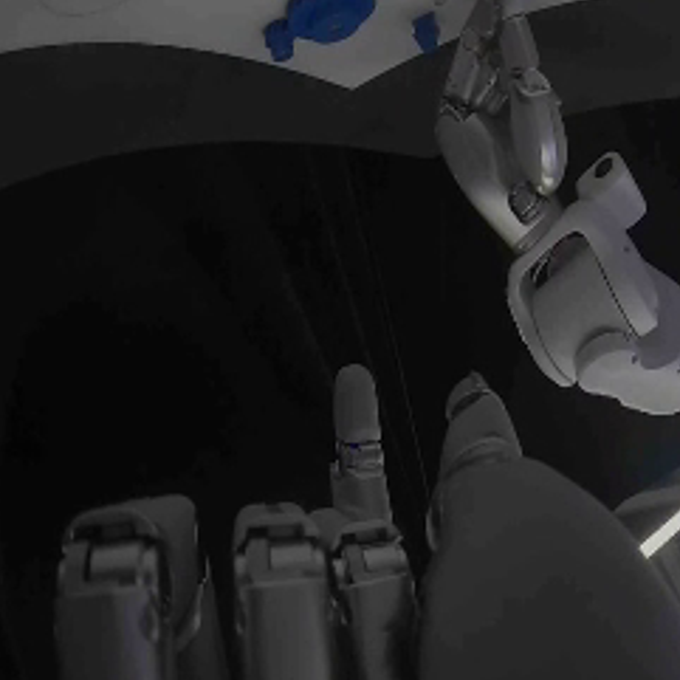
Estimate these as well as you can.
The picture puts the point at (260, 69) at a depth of 31.2 cm.
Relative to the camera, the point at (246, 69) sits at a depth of 30.5 cm.
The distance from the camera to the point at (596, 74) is 42.4 cm.
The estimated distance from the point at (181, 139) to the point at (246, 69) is 10.6 cm.
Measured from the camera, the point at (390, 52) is 33.7 cm away.
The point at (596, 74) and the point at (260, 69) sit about 43.7 cm from each other.
